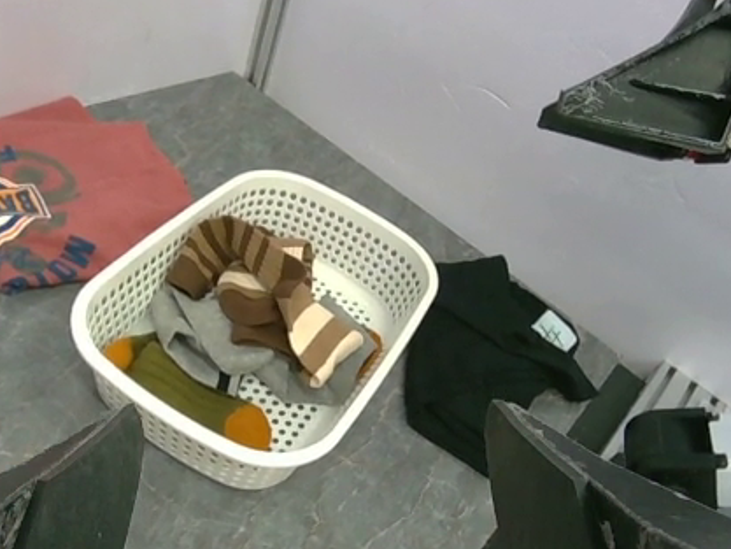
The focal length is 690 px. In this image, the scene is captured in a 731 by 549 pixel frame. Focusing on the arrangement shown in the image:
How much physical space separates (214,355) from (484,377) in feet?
0.936

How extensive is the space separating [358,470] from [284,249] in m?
0.227

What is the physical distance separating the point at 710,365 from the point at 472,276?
32.2 centimetres

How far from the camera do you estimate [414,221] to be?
93.6 cm

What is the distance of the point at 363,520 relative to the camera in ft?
1.865

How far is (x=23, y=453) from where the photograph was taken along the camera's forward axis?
507 mm

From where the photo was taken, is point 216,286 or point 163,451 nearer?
point 163,451

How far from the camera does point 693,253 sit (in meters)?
0.821

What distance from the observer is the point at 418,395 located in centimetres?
67.8

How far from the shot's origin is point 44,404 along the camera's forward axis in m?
0.544

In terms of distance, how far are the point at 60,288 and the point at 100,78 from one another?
13.71 inches

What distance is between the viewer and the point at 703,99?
353 mm

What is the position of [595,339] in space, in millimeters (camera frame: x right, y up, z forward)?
(288, -83, 879)

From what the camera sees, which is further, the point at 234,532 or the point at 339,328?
the point at 339,328

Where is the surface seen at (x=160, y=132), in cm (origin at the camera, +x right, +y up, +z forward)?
(-26.5, 18.2, 88.5)

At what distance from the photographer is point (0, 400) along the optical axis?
532 mm

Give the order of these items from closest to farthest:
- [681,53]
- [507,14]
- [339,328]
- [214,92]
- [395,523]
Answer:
1. [681,53]
2. [395,523]
3. [339,328]
4. [507,14]
5. [214,92]

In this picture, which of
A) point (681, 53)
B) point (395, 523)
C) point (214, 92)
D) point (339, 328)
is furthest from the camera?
point (214, 92)

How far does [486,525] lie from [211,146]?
579mm

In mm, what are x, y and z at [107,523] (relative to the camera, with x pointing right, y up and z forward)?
(-47, -45, 118)

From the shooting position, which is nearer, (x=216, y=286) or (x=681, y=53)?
(x=681, y=53)

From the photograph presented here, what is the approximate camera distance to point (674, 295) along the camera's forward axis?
848mm

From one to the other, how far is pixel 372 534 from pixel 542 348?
0.314m
